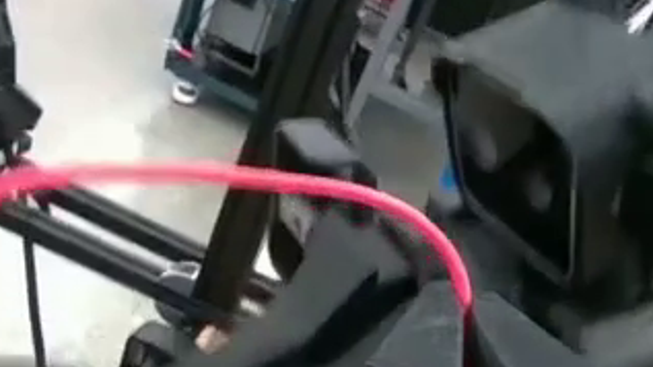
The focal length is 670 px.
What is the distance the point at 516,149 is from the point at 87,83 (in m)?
2.443

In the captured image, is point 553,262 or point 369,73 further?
point 369,73

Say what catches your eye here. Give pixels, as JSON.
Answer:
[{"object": "loose red wire", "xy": [151, 174]}, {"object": "single red wire", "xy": [454, 256]}]

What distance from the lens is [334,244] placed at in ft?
0.528

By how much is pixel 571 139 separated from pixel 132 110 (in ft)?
7.748

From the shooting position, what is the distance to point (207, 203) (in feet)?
6.842

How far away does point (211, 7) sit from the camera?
8.177 ft

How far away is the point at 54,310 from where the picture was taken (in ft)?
5.026

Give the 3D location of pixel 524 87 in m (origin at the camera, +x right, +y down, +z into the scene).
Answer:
(0.041, -0.020, 0.135)

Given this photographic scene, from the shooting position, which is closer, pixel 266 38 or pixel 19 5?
pixel 266 38

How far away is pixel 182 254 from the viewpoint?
616 millimetres

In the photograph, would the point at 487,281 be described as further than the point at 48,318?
No

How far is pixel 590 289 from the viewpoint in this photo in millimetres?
140

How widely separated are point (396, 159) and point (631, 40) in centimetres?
263.0

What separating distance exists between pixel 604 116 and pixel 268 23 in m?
2.441

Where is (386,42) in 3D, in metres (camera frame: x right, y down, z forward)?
(0.211, -0.485, 2.305)

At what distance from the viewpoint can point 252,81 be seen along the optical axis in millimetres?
2596

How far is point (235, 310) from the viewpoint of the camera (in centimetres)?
58.1
